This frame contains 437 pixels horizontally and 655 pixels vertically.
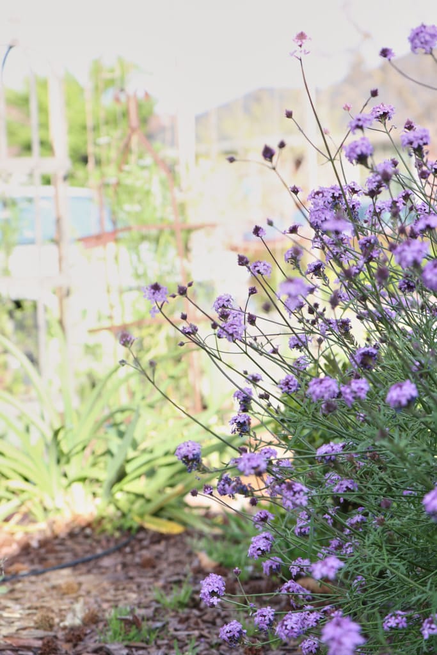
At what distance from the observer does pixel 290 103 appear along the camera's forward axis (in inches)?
363

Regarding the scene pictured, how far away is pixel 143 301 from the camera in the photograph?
4.77 metres

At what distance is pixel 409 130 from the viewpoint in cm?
157

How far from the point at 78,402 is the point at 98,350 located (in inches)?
27.6

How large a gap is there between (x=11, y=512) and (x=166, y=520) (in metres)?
0.76

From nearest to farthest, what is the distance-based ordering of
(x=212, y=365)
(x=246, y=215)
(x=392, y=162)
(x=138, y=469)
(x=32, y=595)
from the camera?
(x=392, y=162)
(x=32, y=595)
(x=138, y=469)
(x=212, y=365)
(x=246, y=215)

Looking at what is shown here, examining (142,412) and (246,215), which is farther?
(246,215)

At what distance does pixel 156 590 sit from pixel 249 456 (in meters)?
1.58

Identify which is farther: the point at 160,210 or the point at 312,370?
the point at 160,210

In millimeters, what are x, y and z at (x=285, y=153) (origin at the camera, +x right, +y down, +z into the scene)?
(787, -2056, 8523)

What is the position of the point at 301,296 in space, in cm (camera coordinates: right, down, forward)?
(18, -7, 154)

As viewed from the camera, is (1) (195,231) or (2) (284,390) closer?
(2) (284,390)

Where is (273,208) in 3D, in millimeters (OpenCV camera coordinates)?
(553, -1199, 7238)

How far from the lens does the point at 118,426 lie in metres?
3.60

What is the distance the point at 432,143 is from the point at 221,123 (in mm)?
3921

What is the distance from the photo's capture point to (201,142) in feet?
39.4

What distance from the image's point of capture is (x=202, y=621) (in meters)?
2.26

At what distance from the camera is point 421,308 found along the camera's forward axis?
1.47 m

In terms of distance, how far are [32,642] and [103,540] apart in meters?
1.09

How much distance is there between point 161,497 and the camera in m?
3.09

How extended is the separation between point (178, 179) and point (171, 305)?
50.5 inches

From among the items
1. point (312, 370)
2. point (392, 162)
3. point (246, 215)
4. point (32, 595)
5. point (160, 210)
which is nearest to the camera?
point (392, 162)

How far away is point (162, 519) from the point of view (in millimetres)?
3162
